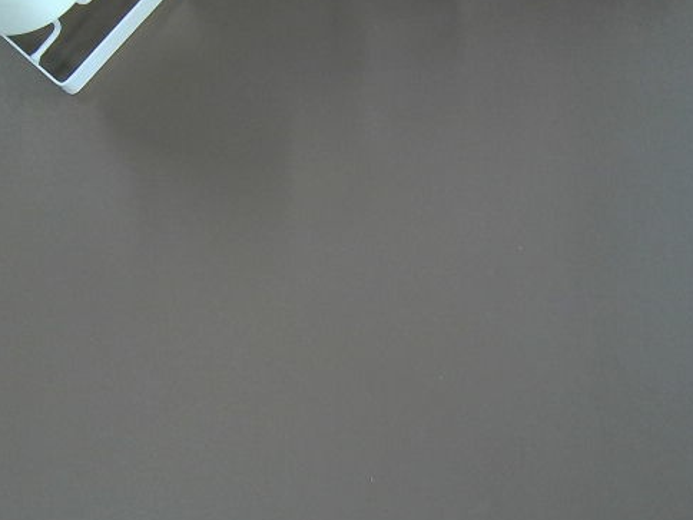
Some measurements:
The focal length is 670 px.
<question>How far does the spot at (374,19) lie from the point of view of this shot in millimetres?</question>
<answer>approximately 386 mm</answer>
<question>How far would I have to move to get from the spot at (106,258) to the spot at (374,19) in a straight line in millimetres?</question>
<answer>approximately 204 mm</answer>
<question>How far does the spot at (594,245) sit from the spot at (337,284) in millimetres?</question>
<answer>approximately 142 mm</answer>
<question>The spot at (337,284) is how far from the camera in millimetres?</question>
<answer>approximately 367 mm</answer>
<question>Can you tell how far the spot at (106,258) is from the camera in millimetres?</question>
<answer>approximately 373 mm</answer>
